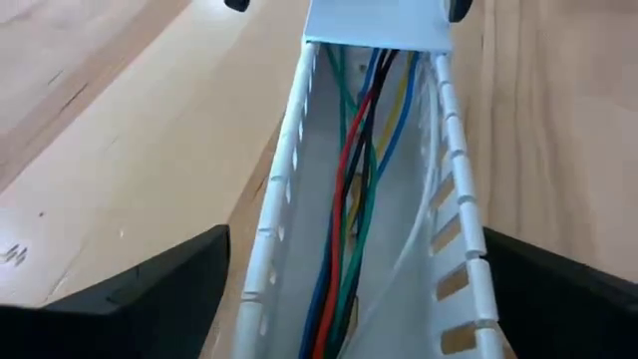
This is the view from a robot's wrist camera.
If you measured straight from the spot at (x=106, y=289) to the spot at (x=270, y=217) with a ruler, what would you get? Report lengths in meters. Number only. 0.043
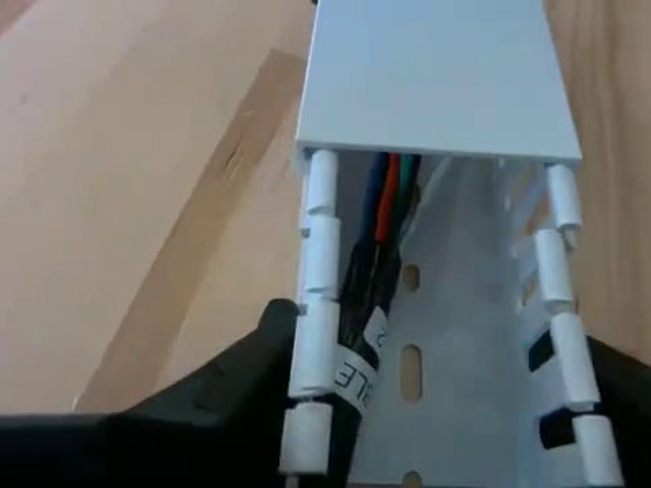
If you measured straight from the spot at (x=14, y=197) to the spot at (x=544, y=191) with a ruler, what would you get? Report lengths in meters. Number only. 0.157
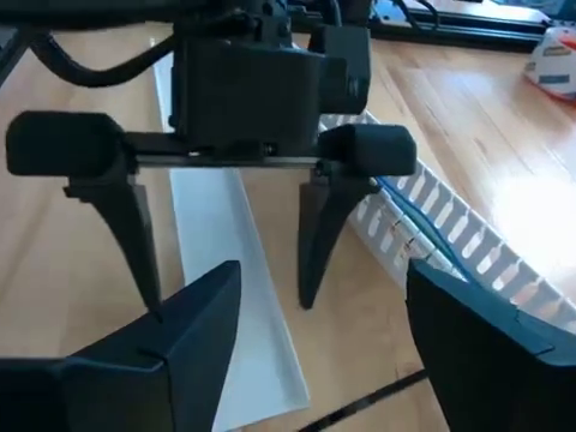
If you measured straight from the spot at (x=64, y=346) to the channel @ (x=261, y=324) with a ruler, what would you get? Report lengths in meters. Number only. 0.100
